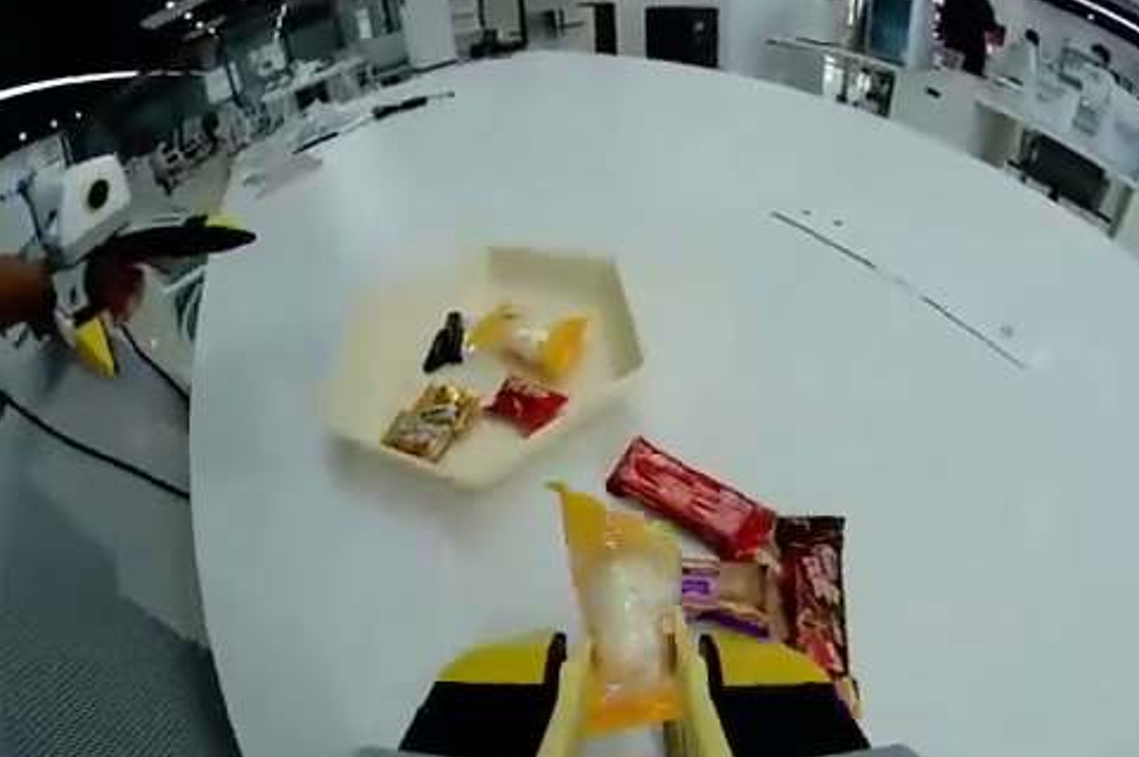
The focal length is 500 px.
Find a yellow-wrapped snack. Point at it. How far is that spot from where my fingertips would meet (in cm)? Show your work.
Where the fingertips would meet: pixel (679, 622), depth ≈ 12.8 cm
Yellow-wrapped snack: pixel (626, 559), depth ≈ 13.2 cm
Ahead = object depth - fingertip depth = 13.2 - 12.8 = 0.4 cm
Right of the fingertips ≈ -1.5 cm
Down from the fingertips ≈ -1.7 cm
Straight-line distance = √(ahead² + right² + down²) = √(0.4² + (-1.5)² + (-1.7)²) = 2.3 cm
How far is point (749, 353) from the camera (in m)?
0.330
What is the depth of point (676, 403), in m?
0.302
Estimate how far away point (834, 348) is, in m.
0.333
